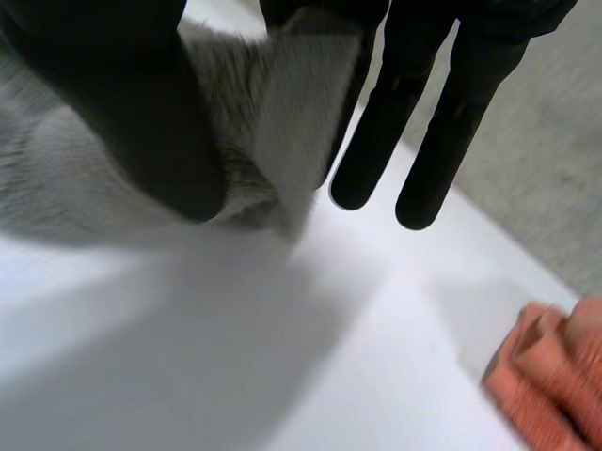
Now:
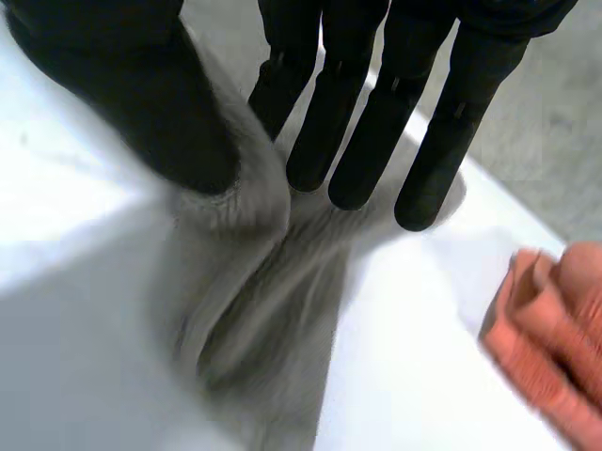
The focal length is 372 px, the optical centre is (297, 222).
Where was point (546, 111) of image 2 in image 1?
[557, 170]
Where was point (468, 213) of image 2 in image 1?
[477, 264]
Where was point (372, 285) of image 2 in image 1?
[375, 321]
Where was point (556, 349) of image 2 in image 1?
[557, 395]
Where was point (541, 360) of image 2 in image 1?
[543, 407]
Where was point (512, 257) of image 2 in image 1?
[522, 309]
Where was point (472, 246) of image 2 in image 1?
[479, 295]
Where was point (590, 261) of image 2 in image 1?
[592, 312]
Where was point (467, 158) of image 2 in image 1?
[480, 212]
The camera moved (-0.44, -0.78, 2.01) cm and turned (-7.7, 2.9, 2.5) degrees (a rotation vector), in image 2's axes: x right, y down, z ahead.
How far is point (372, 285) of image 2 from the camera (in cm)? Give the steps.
Match in image 1: (375, 321)
Lens distortion: small
Without the rotation = (375, 321) rotated by (7.7, -2.9, -2.5) degrees = (357, 265)
Parallax in y = 265 - 285 = -20 px
Pixels from centre = 265 - 222 = 43 px
Depth = (focal length * move down - pixels from centre * move ahead) / parallax = (372 * (-0.78) - 43 * 2.01) / (-20) = (-290.16 - 86.43) / (-20) = -376.59 / (-20) = 18.8 cm
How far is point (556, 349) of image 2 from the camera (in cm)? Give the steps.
Match in image 1: (557, 395)
Lens distortion: small
Without the rotation = (557, 395) rotated by (7.7, -2.9, -2.5) degrees = (524, 323)
Parallax in x = 524 - 556 = -32 px
Pixels from centre = 524 - 297 = 227 px
Depth = (focal length * move right - pixels from centre * move ahead) / parallax = (372 * (-0.44) - 227 * 2.01) / (-32) = (-163.68 - 456.27) / (-32) = -619.95 / (-32) = 19.4 cm
